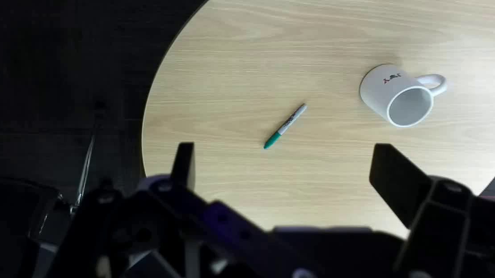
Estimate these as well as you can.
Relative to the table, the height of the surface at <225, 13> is 0.0 cm.
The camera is 61.6 cm above the table.
